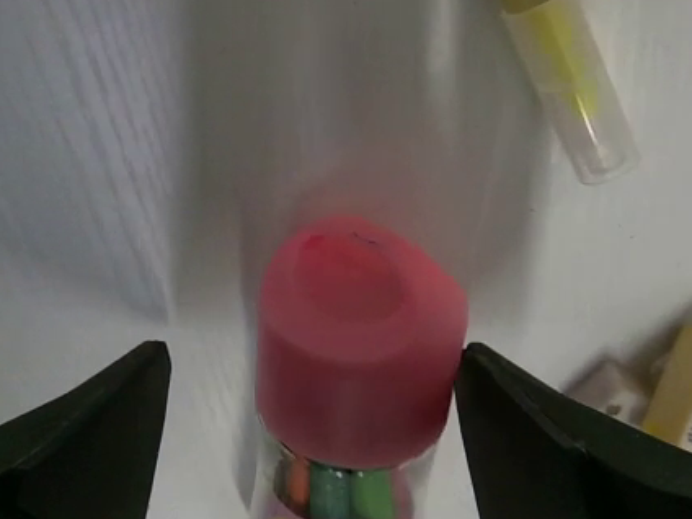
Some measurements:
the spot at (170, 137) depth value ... 5.0 in
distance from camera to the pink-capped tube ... 4.6 in
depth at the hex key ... Not in frame
